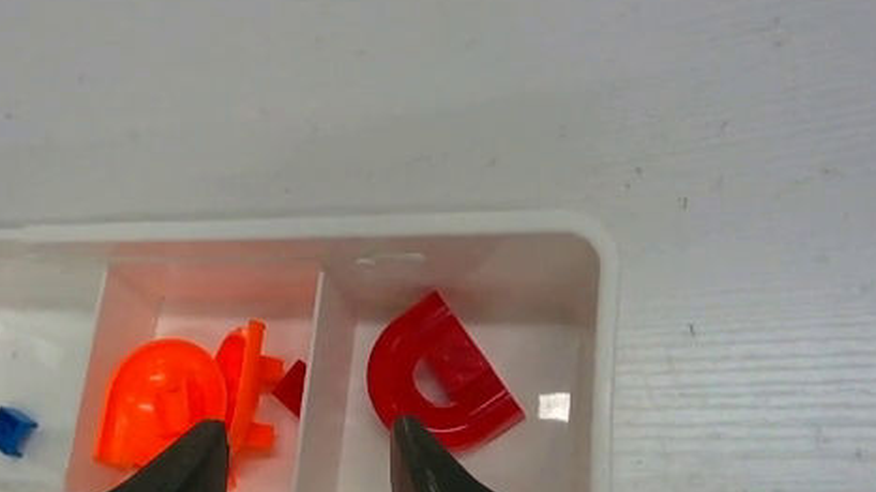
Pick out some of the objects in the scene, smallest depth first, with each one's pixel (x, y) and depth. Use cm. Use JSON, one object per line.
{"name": "red plastic piece", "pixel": [481, 408], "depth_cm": 23.9}
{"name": "orange plastic part", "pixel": [248, 372], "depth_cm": 24.6}
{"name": "red plastic piece", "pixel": [289, 389], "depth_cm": 26.2}
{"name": "orange plastic part", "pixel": [164, 387], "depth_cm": 27.0}

